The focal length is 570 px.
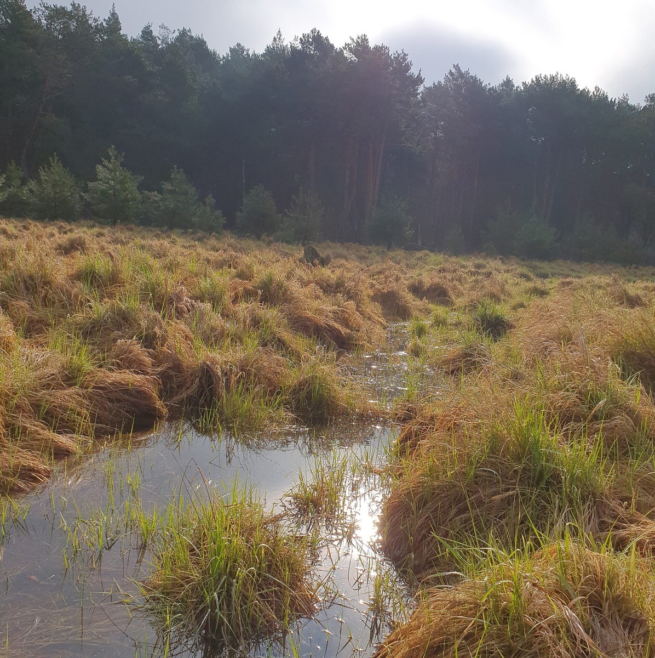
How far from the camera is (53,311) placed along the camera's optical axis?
602 centimetres

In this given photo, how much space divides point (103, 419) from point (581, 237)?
37.1 meters

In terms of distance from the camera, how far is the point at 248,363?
5398 mm

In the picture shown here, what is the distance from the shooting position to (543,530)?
2785 millimetres

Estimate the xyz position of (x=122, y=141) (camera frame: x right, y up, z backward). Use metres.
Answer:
(-14.17, 12.95, -39.25)

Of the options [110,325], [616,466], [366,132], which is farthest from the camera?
[366,132]

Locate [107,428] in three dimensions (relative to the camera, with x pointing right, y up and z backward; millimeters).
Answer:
(-1706, -769, -4387)

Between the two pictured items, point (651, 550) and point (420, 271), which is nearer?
point (651, 550)

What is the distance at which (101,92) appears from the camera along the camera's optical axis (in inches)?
1547

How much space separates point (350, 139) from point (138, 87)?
52.0ft

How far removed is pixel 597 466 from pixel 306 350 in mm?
3903

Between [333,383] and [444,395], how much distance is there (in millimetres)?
1030

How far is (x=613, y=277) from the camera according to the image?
1389cm

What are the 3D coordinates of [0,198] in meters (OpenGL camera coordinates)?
(-10.98, 4.38, -19.02)

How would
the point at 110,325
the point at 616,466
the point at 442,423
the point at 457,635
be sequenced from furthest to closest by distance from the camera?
the point at 110,325
the point at 442,423
the point at 616,466
the point at 457,635

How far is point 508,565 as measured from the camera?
214 centimetres

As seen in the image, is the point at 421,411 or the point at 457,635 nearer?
the point at 457,635

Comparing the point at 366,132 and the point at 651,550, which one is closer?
the point at 651,550

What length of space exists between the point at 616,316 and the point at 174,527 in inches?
188

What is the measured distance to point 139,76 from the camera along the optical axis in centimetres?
4003

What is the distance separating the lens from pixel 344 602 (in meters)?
2.55

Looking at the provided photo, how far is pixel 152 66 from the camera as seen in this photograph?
4141 cm

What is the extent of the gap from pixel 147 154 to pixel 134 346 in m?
38.1
